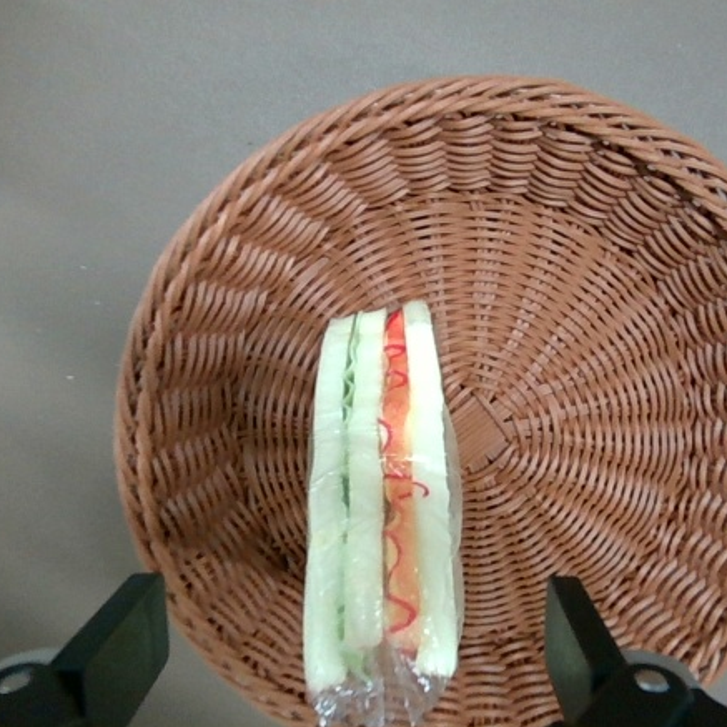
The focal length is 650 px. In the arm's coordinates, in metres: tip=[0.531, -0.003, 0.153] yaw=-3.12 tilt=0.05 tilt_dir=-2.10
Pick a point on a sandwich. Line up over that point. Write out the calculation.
Sandwich: at (380, 504)
Spot straight below the gripper: (368, 512)
Gap right in the picture ≈ 0.004 m
Gap up in the picture ≈ 0.002 m
Picture right, in the arm's axes = (cos(yaw), sin(yaw)) = (cos(-3.12), sin(-3.12)) = (-1.000, -0.022)
Picture up, in the arm's axes = (-sin(yaw), cos(yaw)) = (0.022, -1.000)
Move = gap right × picture right + gap up × picture up = 0.004 × (-1.000, -0.022) + 0.002 × (0.022, -1.000) = (-0.004, -0.002) m
New position = tip + move = (0.531, -0.003) + (-0.004, -0.002) = (0.527, -0.005) m
Distance to move = √((-0.004)² + (-0.002)²) = 0.004 m
Lined up already (within 0.02 m)? 0.004 < 0.02, so yes
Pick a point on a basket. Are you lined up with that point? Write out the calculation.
Basket: at (671, 371)
Spot straight below the gripper: (368, 512)
Gap right in the picture ≈ 0.140 m
Gap up in the picture ≈ 0.038 m
Picture right, in the arm's axes = (cos(yaw), sin(yaw)) = (cos(-3.12), sin(-3.12)) = (-1.000, -0.022)
Picture up, in the arm's axes = (-sin(yaw), cos(yaw)) = (0.022, -1.000)
Move = gap right × picture right + gap up × picture up = 0.140 × (-1.000, -0.022) + 0.038 × (0.022, -1.000) = (-0.139, -0.041) m
New position = tip + move = (0.531, -0.003) + (-0.139, -0.041) = (0.392, -0.044) m
Distance to move = √((-0.139)² + (-0.041)²) = 0.145 m
Lined up (within 0.02 m)? 0.145 ≥ 0.02, so no
